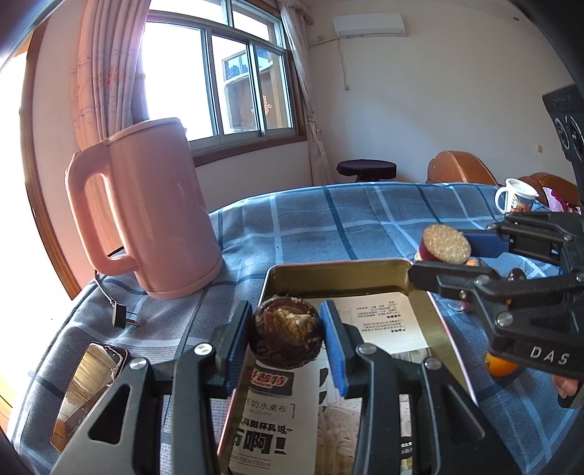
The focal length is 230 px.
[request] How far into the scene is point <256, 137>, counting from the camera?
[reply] 1.615 m from the camera.
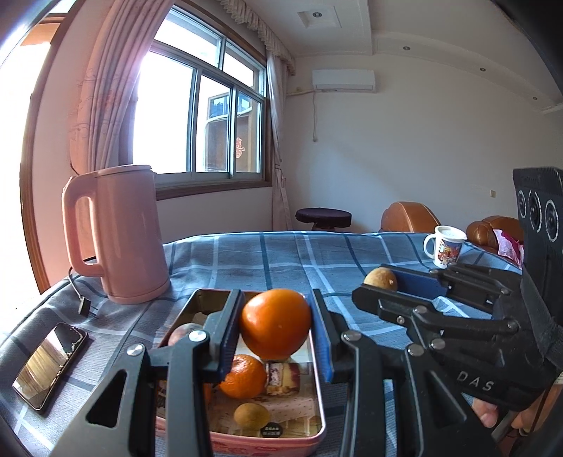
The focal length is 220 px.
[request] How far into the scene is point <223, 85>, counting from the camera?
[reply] 1.543 m from the camera.
